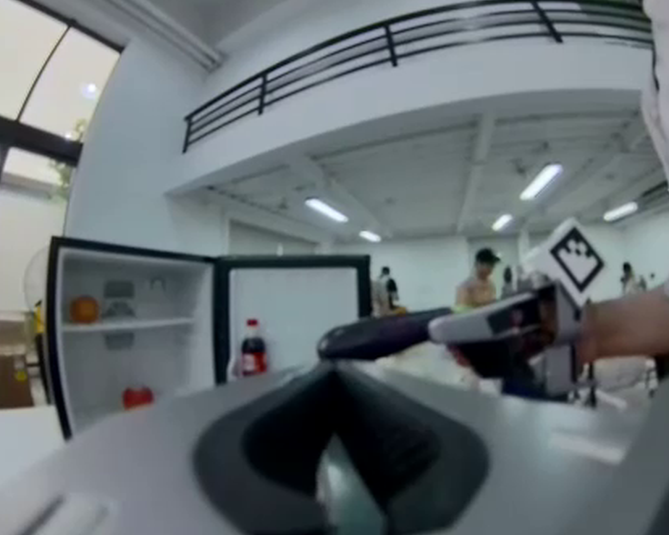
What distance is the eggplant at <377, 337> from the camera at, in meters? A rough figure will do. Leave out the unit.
0.2
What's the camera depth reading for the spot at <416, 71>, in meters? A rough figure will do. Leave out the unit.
1.6
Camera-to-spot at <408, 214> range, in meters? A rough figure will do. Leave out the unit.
4.9
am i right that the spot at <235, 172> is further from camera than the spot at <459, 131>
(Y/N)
Y
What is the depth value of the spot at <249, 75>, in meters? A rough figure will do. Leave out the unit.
2.6
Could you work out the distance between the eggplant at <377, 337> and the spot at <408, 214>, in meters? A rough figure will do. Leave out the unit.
5.0
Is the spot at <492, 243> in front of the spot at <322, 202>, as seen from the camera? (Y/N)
N
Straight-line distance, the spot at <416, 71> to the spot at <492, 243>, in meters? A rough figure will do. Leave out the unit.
5.5
